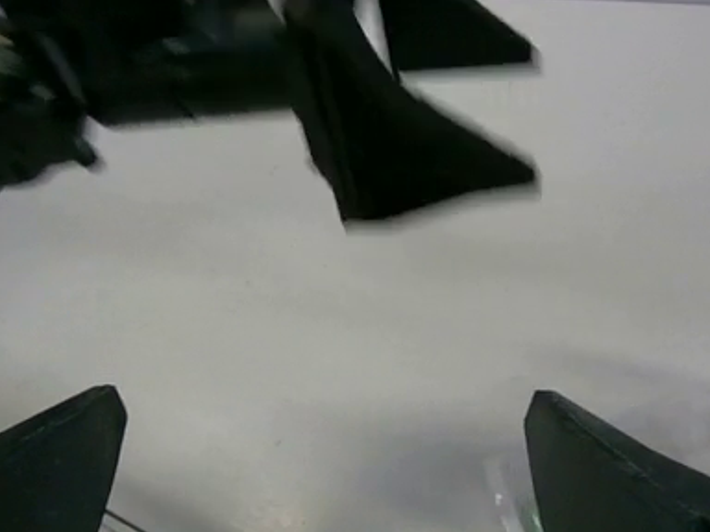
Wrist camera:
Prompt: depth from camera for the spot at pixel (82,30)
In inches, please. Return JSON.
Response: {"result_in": 11.9}

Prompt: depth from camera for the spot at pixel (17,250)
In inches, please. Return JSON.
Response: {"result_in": 33.0}

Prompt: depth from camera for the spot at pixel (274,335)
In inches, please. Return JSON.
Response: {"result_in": 25.5}

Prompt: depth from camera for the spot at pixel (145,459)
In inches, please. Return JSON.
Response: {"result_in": 23.9}

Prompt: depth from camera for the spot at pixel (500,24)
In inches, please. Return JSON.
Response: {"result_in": 14.2}

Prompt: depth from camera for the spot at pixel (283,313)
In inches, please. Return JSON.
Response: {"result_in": 26.0}

